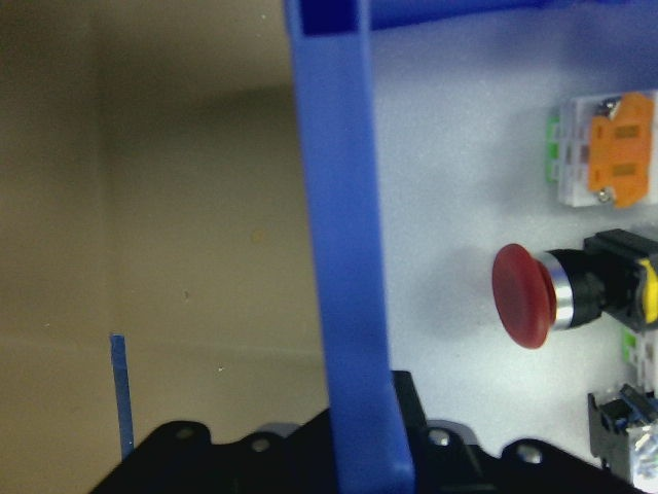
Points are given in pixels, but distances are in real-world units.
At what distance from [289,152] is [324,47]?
18.1 cm

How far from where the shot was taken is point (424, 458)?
0.329ft

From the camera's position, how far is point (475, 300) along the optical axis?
23.0 centimetres

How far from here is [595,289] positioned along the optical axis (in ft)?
0.63

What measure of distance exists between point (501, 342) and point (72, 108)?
0.874 feet

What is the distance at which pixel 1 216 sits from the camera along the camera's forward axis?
29.3 centimetres

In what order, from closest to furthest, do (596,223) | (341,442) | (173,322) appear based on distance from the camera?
1. (341,442)
2. (596,223)
3. (173,322)

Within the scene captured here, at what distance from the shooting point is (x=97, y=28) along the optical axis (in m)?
0.26

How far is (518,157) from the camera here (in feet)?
0.69

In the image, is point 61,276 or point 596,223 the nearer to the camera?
point 596,223

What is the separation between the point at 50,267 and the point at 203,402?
128 mm

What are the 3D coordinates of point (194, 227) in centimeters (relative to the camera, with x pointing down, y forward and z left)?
(-1.1, 27.7, 8.1)

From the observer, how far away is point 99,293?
29.6 cm

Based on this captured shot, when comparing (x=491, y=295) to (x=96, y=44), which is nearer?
(x=491, y=295)

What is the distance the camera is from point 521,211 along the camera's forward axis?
217 millimetres

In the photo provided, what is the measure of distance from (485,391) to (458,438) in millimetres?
143

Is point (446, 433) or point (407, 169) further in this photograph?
point (407, 169)

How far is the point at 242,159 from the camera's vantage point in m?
0.26

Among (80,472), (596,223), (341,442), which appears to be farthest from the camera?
(80,472)

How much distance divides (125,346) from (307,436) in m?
0.23

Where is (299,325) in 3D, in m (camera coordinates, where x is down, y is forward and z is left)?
(0.046, 0.282, 0.020)

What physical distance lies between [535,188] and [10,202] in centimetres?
29.8

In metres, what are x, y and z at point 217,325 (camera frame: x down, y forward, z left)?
(0.048, 0.289, 0.071)
